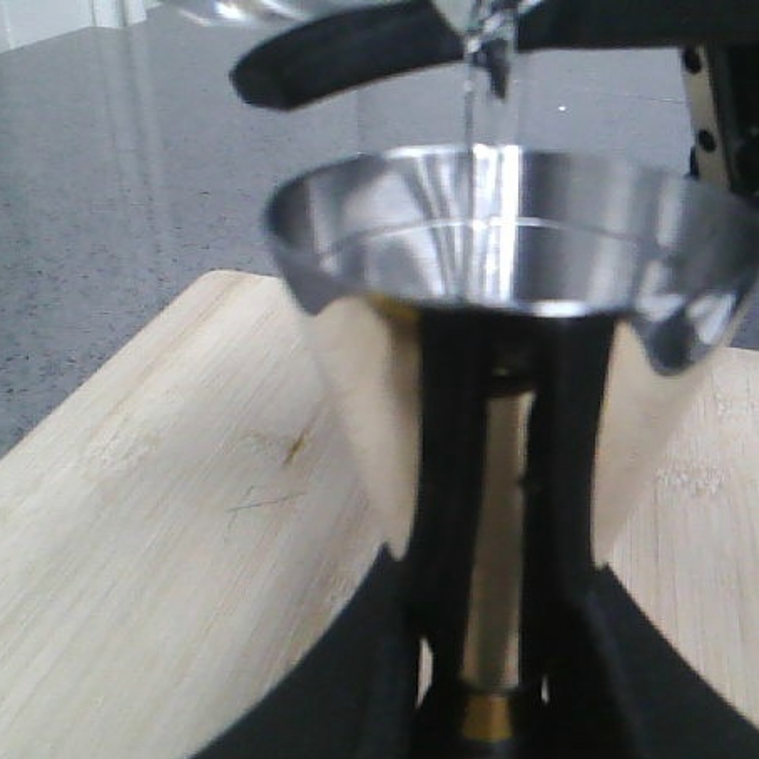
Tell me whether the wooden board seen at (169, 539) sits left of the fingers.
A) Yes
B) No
A) Yes
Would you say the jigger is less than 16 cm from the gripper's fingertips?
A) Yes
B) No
A) Yes
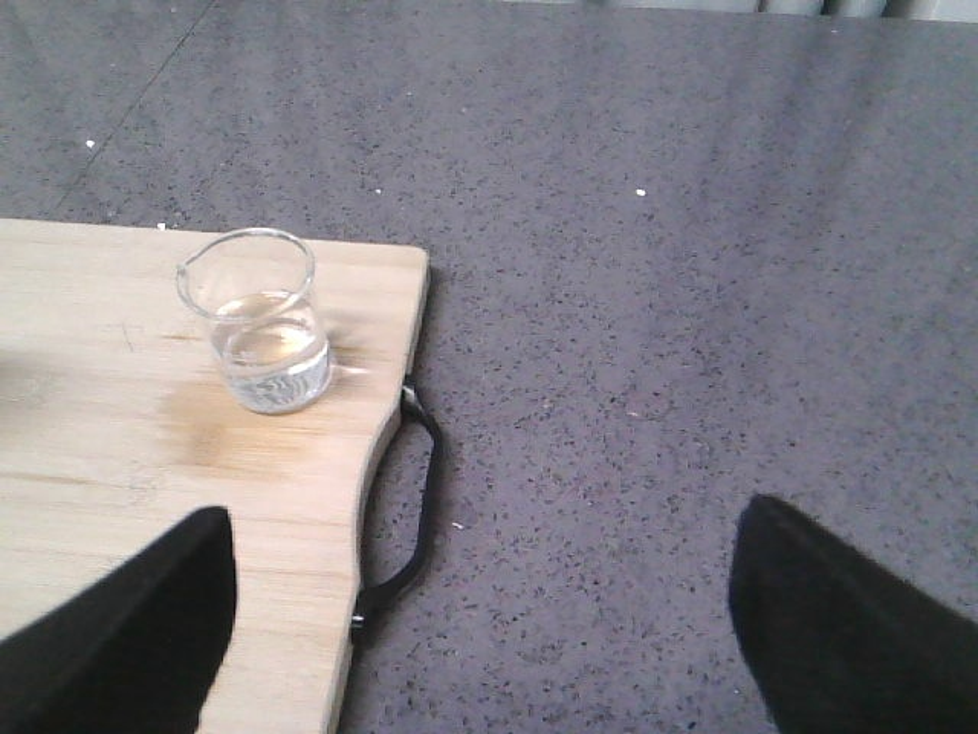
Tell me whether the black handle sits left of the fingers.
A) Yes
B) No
A) Yes
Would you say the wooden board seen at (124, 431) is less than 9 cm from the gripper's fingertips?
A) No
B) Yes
A) No
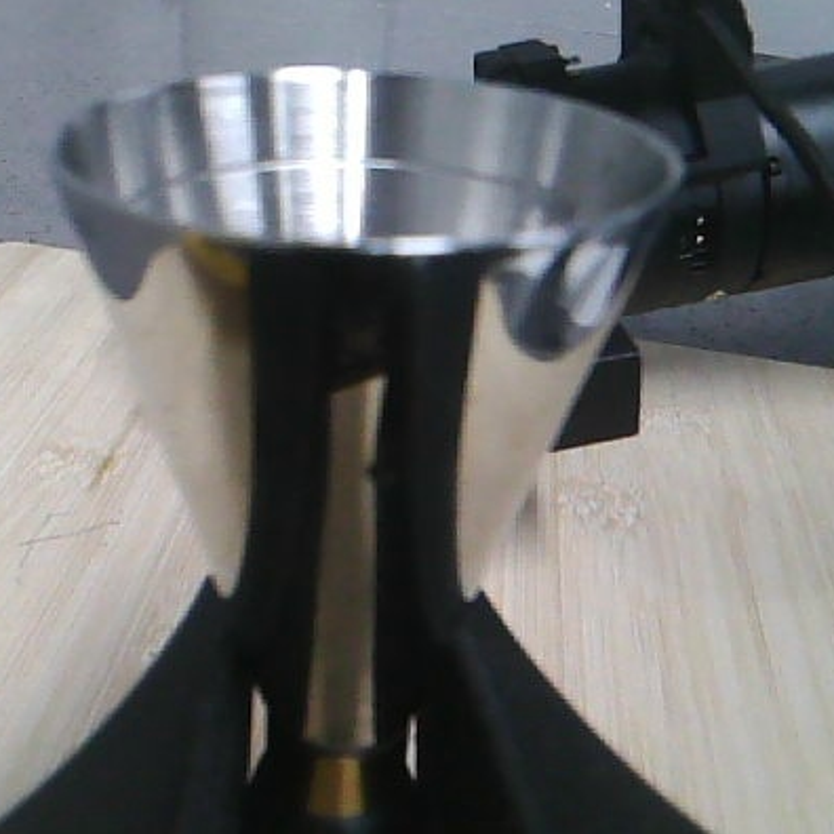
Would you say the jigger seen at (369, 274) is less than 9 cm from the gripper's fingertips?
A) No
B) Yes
B) Yes
